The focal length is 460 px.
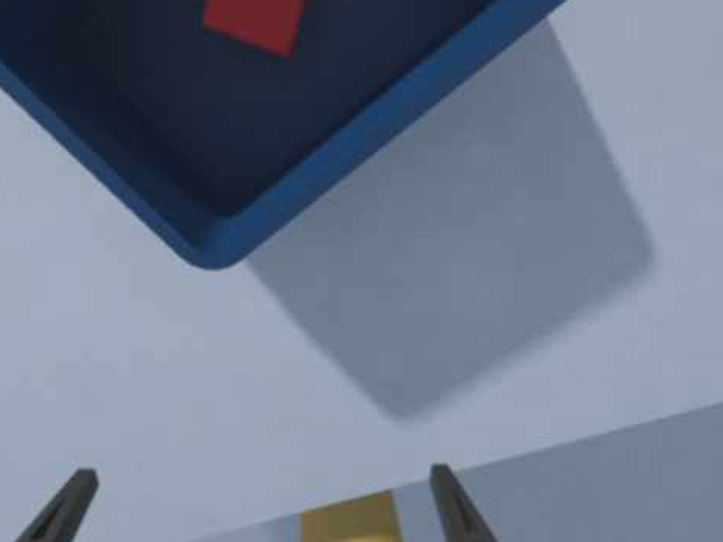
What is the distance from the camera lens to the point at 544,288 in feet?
0.775

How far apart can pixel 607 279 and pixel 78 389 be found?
274mm

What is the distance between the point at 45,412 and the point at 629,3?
32.5 cm

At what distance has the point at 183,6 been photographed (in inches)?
6.34

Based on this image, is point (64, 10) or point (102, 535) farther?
point (102, 535)

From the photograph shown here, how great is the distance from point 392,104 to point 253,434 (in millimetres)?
195

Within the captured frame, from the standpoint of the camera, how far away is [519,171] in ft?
0.682

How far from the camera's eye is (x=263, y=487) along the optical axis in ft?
0.896

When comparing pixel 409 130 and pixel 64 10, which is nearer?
pixel 64 10

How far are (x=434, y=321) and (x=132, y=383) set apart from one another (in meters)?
0.158

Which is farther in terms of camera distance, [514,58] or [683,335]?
[683,335]

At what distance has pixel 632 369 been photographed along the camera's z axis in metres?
0.267

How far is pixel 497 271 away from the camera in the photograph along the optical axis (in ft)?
0.750

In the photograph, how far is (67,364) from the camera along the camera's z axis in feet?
0.724

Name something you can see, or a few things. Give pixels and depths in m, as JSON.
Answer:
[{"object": "block", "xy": [256, 16], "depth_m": 0.141}, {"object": "bin", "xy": [228, 98], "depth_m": 0.176}]

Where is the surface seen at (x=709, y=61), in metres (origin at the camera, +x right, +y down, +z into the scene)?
(0.141, -0.085, 0.198)

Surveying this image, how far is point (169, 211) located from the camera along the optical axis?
0.462ft

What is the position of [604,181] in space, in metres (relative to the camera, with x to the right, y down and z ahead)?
(0.109, -0.040, 0.215)
